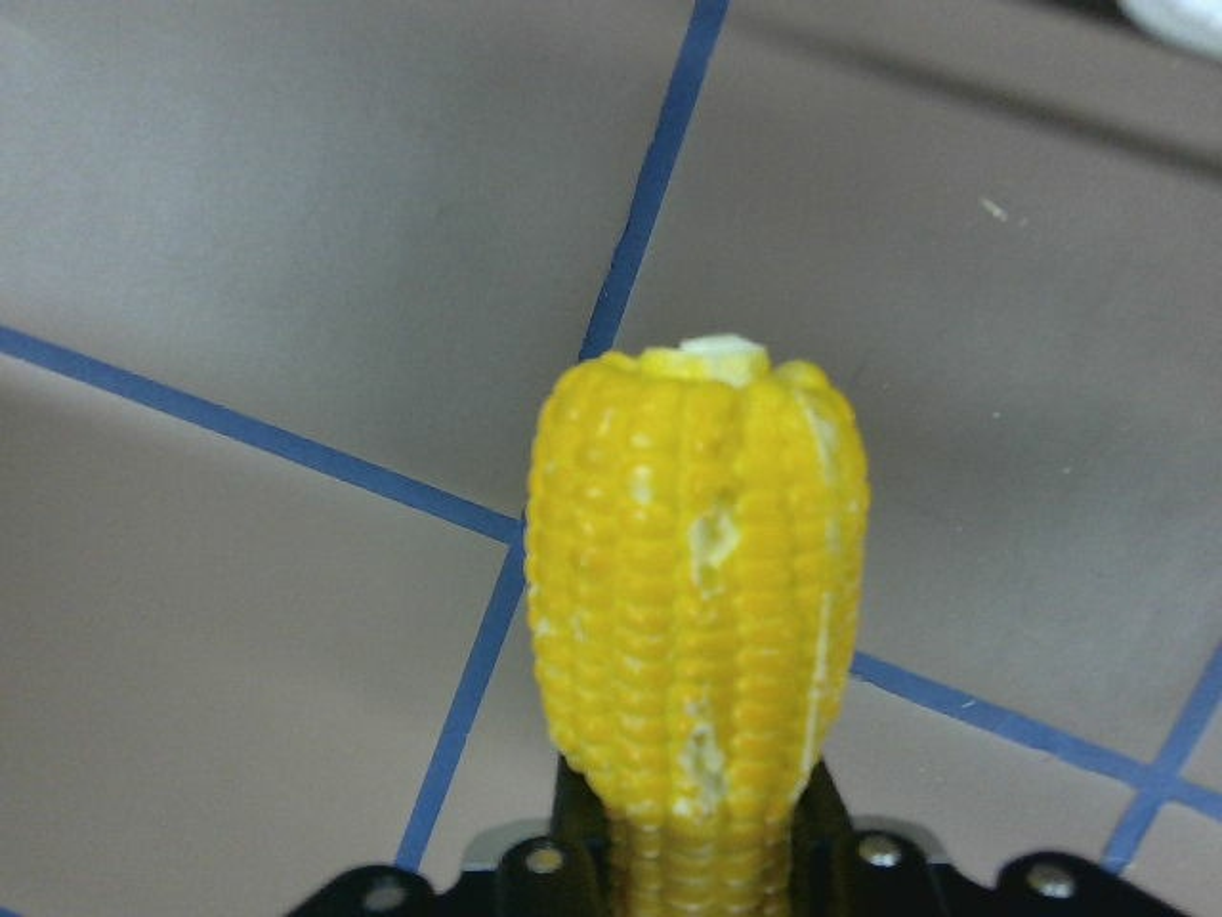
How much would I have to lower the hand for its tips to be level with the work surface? 16.6 cm
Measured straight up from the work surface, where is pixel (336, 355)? 0.0 cm
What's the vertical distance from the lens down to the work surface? 31.5 cm
